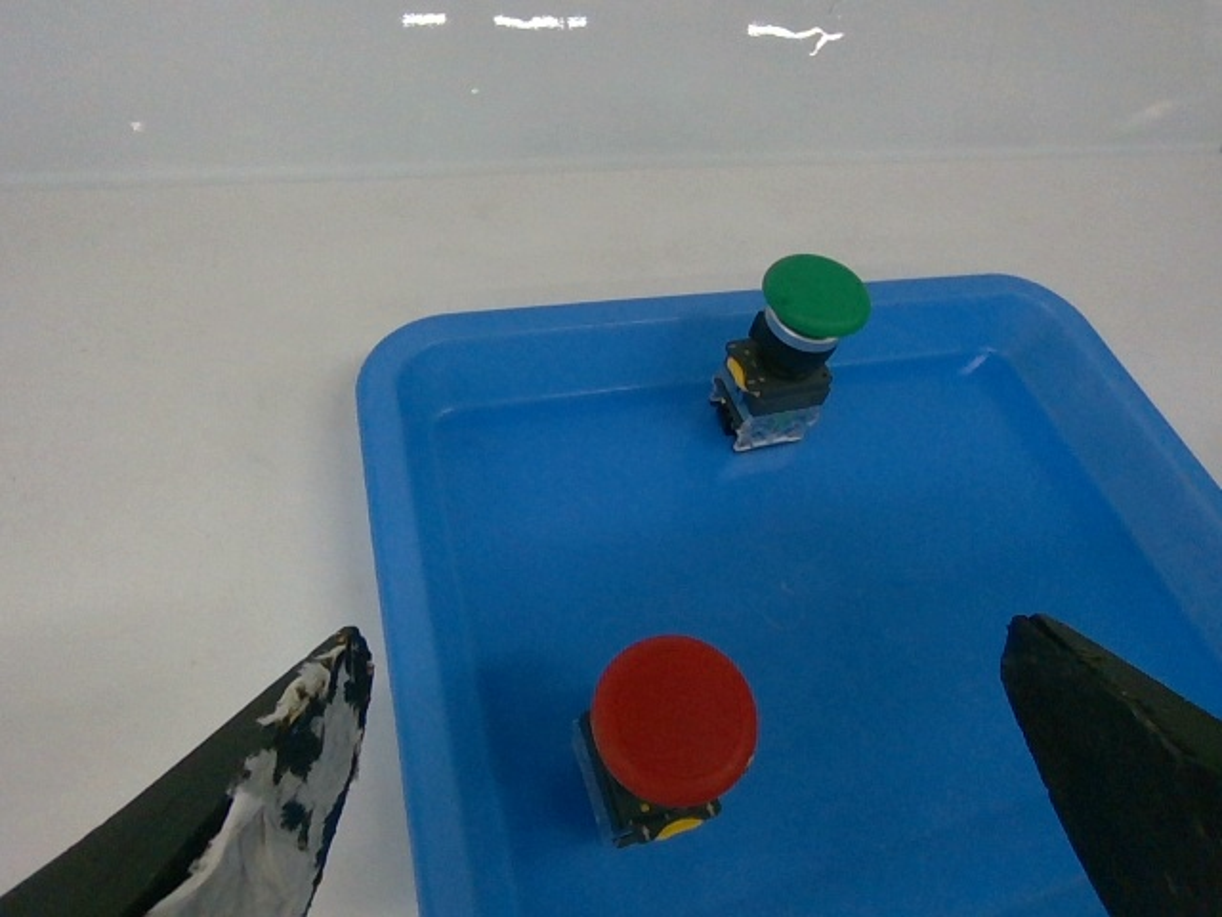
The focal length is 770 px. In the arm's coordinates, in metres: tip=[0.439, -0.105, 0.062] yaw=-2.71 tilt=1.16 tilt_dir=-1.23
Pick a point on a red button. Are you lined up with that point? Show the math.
Red button: pixel (671, 721)
Spot straight below the gripper: (571, 851)
Offset right in the image ≈ 0.015 m
Offset up in the image ≈ 0.016 m
Image right, in the arm's axes = (cos(yaw), sin(yaw)) = (cos(-2.71), sin(-2.71)) = (-0.908, -0.418)
Image up, in the arm's axes = (-sin(yaw), cos(yaw)) = (0.418, -0.908)
Move = offset right * image right + offset up * image up = 0.015 * (-0.908, -0.418) + 0.016 * (0.418, -0.908) = (-0.007, -0.021) m
New position = tip + move = (0.439, -0.105) + (-0.007, -0.021) = (0.432, -0.126) m
Length of the move = sqrt((-0.007)^2 + (-0.021)^2) = 0.022 m
Lined up (within 0.02 m)? 0.022 >= 0.02, so no
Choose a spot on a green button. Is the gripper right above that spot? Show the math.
Green button: pixel (816, 297)
Spot straight below the gripper: (571, 851)
Offset right in the image ≈ 0.074 m
Offset up in the image ≈ 0.165 m
Image right, in the arm's axes = (cos(yaw), sin(yaw)) = (cos(-2.71), sin(-2.71)) = (-0.908, -0.418)
Image up, in the arm's axes = (-sin(yaw), cos(yaw)) = (0.418, -0.908)
Move = offset right * image right + offset up * image up = 0.074 * (-0.908, -0.418) + 0.165 * (0.418, -0.908) = (0.002, -0.181) m
New position = tip + move = (0.439, -0.105) + (0.002, -0.181) = (0.441, -0.286) m
Length of the move = sqrt(0.002^2 + (-0.181)^2) = 0.181 m
Lined up (within 0.02 m)? 0.181 >= 0.02, so no
